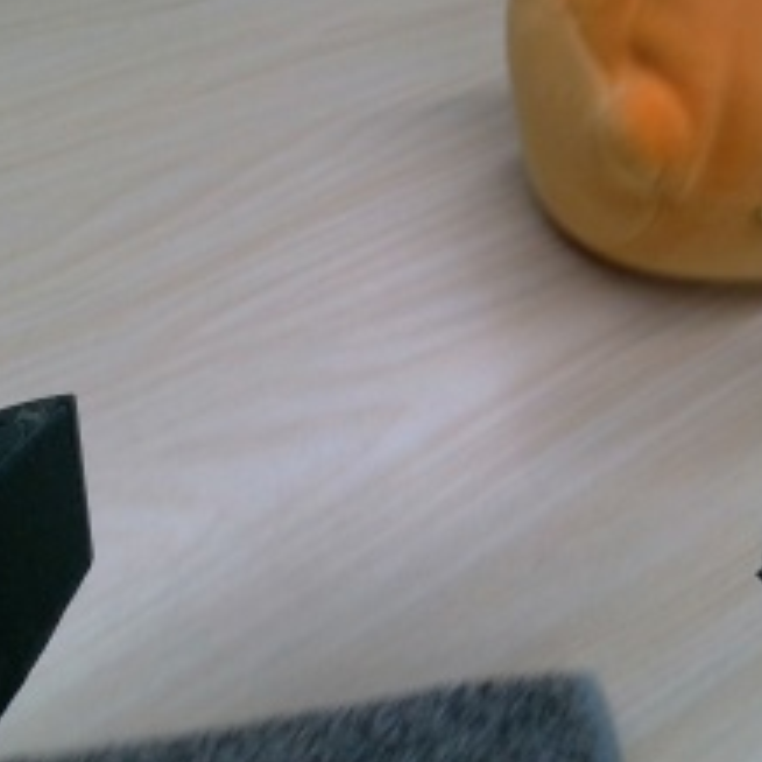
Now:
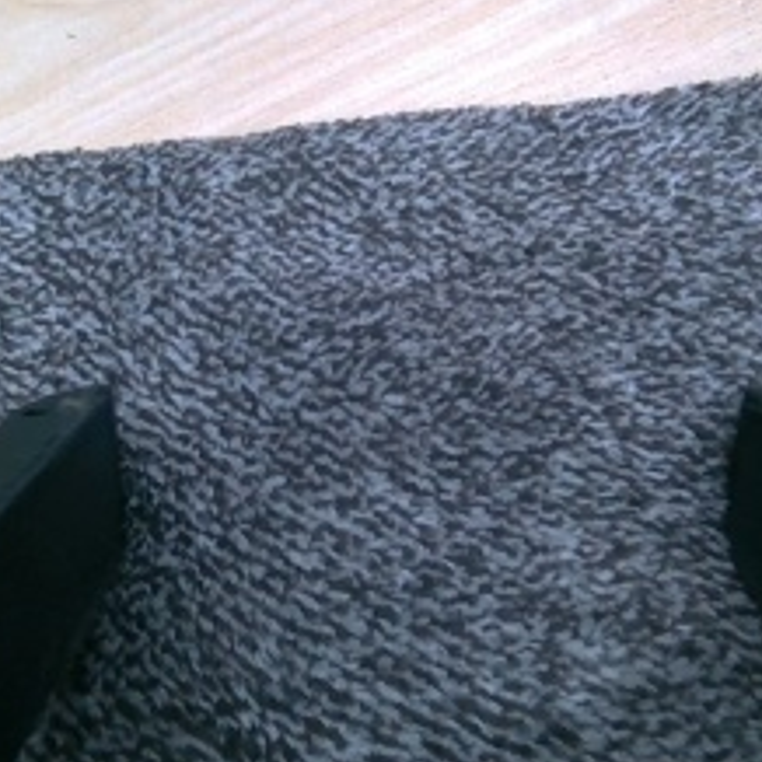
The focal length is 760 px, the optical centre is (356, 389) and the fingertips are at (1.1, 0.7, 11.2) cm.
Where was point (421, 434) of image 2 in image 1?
out of view
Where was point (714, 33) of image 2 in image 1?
[510, 597]
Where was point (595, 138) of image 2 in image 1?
[405, 740]
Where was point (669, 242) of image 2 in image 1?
out of view
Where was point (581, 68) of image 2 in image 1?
[412, 633]
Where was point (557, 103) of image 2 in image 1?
[380, 702]
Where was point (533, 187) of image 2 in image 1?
out of view
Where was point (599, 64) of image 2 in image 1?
[424, 630]
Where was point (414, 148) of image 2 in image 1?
[271, 761]
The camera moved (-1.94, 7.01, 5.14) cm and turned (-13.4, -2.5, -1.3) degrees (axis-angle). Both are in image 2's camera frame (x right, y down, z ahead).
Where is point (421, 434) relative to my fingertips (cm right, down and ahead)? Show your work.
Match in image 1: out of view, so can't triangulate
Estimated depth ≈ 9.6 cm
Right of the camera = (x - centre x) × depth / focal length = (421 - 356) × 9.6 / 760 = 0.8 cm
Down from the camera = (y - centre y) × depth / focal length = (434 - 389) × 9.6 / 760 = 0.6 cm
Offset = (right, down, depth) - fingertips = (0.8, 0.6, 9.6) - (1.1, 0.7, 11.2) = (-0.3, -0.1, -1.6) cm
Would closing now pinch that exact spot? yes
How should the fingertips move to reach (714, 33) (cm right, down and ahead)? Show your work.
Match in image 1: (510, 597)
Lens distortion: small
Without the rotation = (510, 597) rotated by (13.4, 2.5, 1.3) degrees = (536, 419)
Shift in y = 419 - 33 = 386 px
Pixels from centre = 419 - 389 = 30 px
Depth = (focal length × move down - pixels from centre × move ahead) / shift = (760 × 7.01 - 30 × 5.14) / 386 = (5327.6 - 154.2) / 386 = 5173.4 / 386 = 13.4 cm
Right of the camera ≈ 6.4 cm
Down from the camera ≈ -6.4 cm
Offset = (right, down, depth) - fingertips = (6.4, -6.4, 13.4) - (1.1, 0.7, 11.2) = (5.3, -7.1, 2.2) cm
Would closing now pinch that exact spot? no
